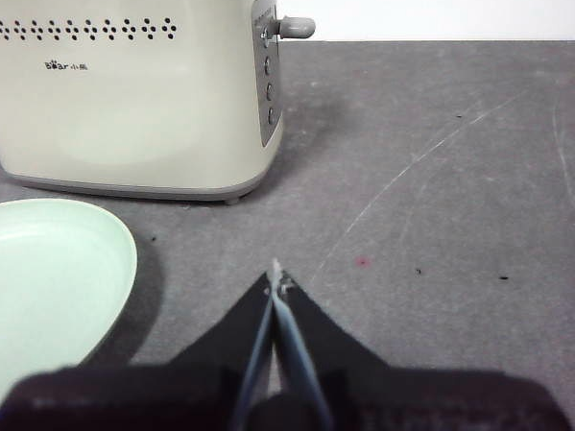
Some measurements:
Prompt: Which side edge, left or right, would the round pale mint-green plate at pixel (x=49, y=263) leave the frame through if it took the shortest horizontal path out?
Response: left

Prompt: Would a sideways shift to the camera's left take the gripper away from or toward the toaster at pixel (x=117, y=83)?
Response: toward

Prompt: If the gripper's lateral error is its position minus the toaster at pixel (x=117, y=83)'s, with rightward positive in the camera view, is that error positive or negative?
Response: positive

